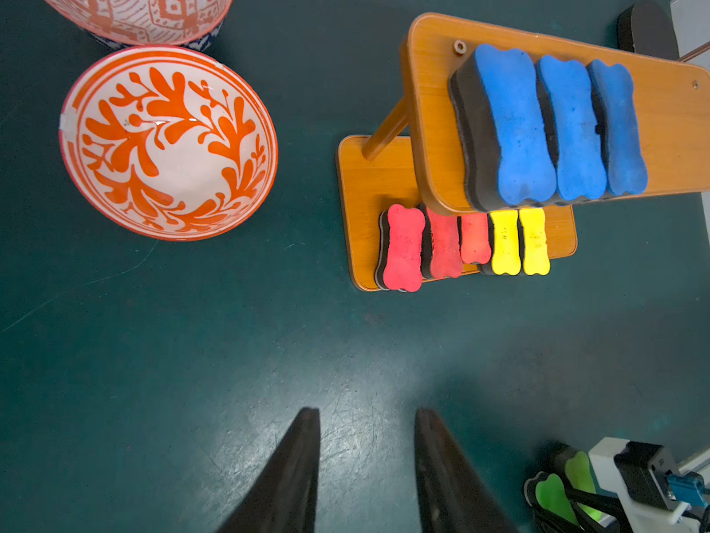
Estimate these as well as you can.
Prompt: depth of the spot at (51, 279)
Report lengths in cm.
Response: Estimated at 20.8 cm.

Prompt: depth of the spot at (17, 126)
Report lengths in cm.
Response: Estimated at 20.7 cm.

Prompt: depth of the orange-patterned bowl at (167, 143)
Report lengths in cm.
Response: Estimated at 22.0 cm.

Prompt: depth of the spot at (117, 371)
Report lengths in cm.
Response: Estimated at 21.7 cm.

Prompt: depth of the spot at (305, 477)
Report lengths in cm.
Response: Estimated at 7.7 cm.

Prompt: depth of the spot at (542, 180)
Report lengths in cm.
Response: Estimated at 13.4 cm.

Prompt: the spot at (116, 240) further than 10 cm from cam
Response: Yes.

